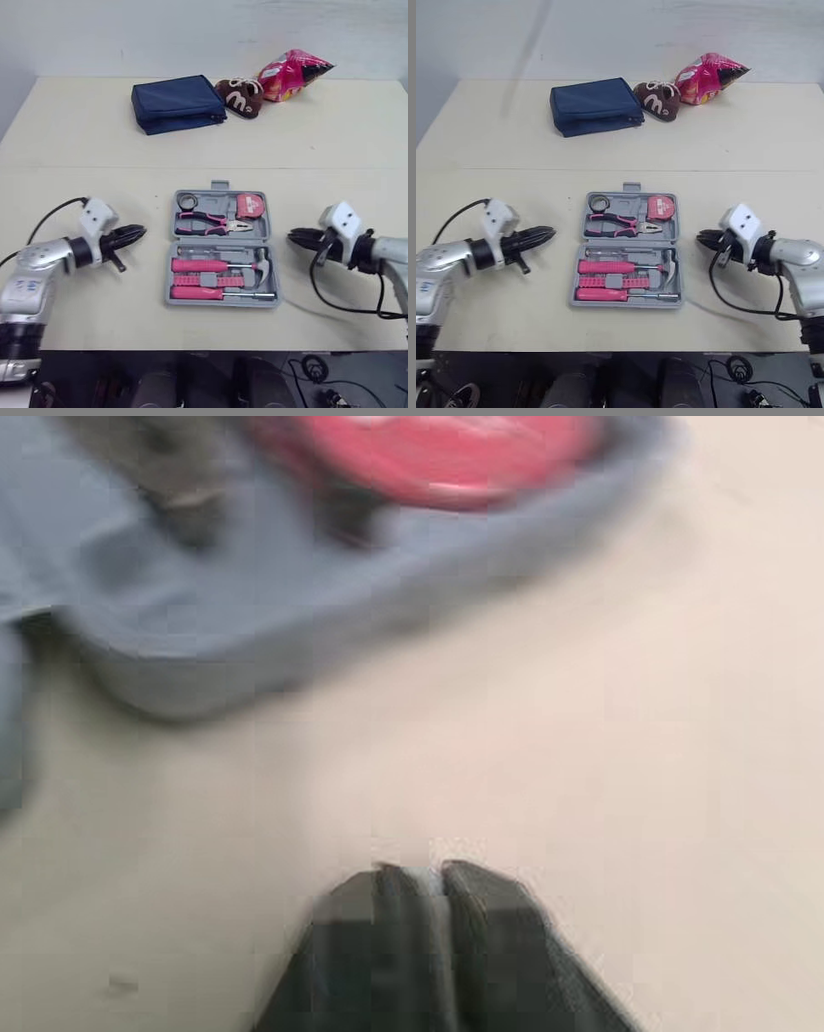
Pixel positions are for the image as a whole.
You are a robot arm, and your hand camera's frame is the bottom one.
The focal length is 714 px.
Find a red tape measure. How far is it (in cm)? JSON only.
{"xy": [427, 418], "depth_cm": 13.2}
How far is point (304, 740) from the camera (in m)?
0.119
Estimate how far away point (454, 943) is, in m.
0.087
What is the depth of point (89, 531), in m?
0.121
